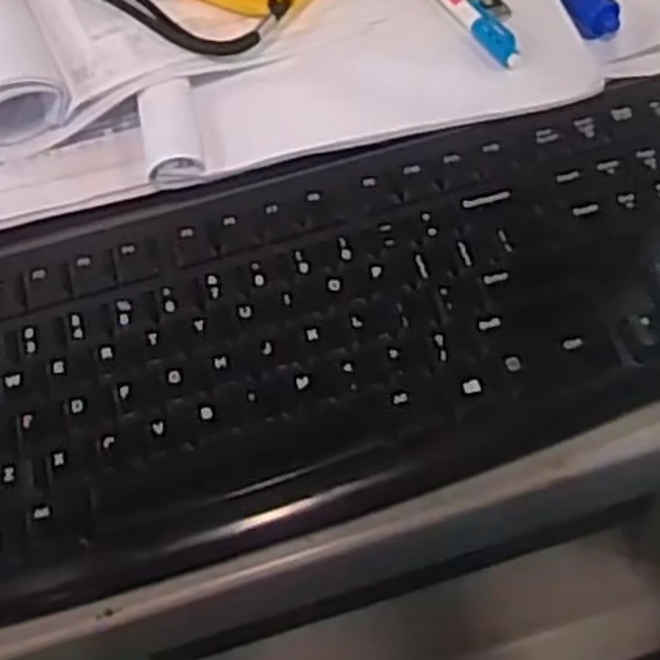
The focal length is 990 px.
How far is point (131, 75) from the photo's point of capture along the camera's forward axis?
45.6 cm

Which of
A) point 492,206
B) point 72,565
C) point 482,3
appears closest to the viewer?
point 72,565

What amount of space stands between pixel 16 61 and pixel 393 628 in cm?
98.0

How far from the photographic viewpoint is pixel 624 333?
0.39 meters

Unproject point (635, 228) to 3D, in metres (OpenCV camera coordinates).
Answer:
(0.130, -0.043, 0.411)

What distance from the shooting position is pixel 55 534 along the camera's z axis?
1.252 feet

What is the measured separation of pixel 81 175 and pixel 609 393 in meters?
0.25

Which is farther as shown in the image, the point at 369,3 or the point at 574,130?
the point at 369,3

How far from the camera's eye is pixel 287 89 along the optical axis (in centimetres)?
46.1

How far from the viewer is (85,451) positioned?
0.39m

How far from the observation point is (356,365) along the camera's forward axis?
1.295 feet

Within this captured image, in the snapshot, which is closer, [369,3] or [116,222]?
[116,222]

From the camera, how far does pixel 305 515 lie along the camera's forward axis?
1.263 feet

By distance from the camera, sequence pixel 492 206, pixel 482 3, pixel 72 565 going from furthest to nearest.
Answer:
pixel 482 3, pixel 492 206, pixel 72 565

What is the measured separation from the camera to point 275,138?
1.470ft

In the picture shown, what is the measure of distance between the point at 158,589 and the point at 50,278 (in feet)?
0.45

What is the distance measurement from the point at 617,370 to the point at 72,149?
26.5 centimetres

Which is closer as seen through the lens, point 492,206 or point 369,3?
point 492,206

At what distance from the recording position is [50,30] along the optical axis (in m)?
0.47

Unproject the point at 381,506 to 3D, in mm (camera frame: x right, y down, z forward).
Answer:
(20, 66, 387)

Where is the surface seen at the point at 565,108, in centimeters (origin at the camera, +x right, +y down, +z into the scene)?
(10.9, -10.2, 44.3)

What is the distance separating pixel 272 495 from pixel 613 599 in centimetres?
100.4
